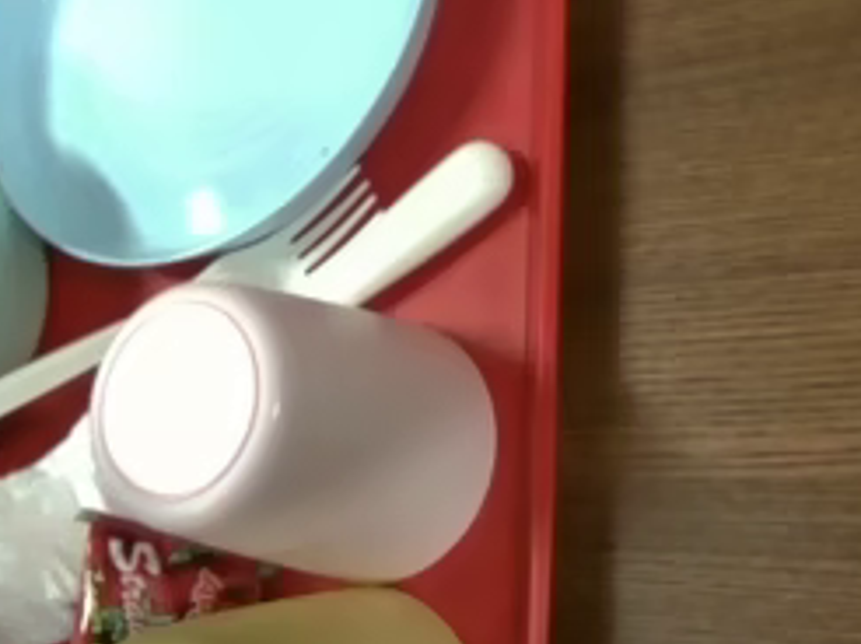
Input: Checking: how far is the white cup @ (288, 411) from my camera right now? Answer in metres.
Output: 0.240 metres.
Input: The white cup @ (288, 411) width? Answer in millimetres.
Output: 62 millimetres.
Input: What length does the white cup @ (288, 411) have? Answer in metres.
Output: 0.099 metres.
